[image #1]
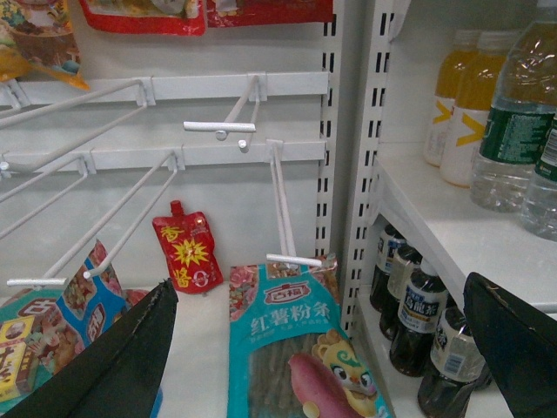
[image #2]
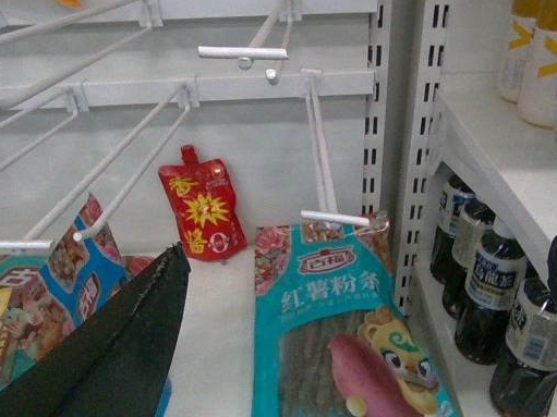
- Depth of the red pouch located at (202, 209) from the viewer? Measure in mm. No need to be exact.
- Roughly 609 mm from the viewpoint.
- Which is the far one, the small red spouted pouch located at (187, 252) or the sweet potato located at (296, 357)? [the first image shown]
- The small red spouted pouch.
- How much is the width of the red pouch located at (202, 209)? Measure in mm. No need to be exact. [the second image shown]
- Probably around 88 mm.
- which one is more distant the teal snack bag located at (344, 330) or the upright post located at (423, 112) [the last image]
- The upright post is deeper.
